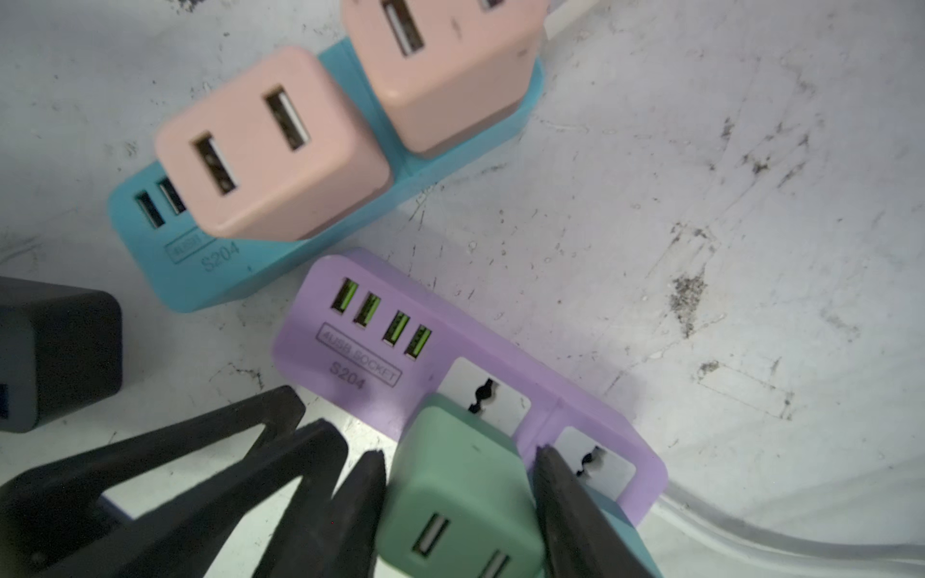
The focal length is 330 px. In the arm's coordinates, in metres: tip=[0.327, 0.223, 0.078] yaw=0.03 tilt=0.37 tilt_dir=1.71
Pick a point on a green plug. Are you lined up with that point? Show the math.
Green plug: pixel (460, 485)
Where the gripper would land: (453, 465)
Gap right in the picture ≈ 0.002 m
Gap up in the picture ≈ 0.004 m
Picture right, in the arm's axes = (cos(yaw), sin(yaw)) = (cos(0.03), sin(0.03)) = (1.000, 0.030)
Picture up, in the arm's axes = (-sin(yaw), cos(yaw)) = (-0.030, 1.000)
Move = gap right × picture right + gap up × picture up = 0.002 × (1.000, 0.030) + 0.004 × (-0.030, 1.000) = (0.002, 0.004) m
Target = tip + move = (0.327, 0.223) + (0.002, 0.004) = (0.329, 0.227) m
Distance to move = √(0.002² + 0.004²) = 0.004 m
Lined up (within 0.02 m)? 0.004 < 0.02, so yes
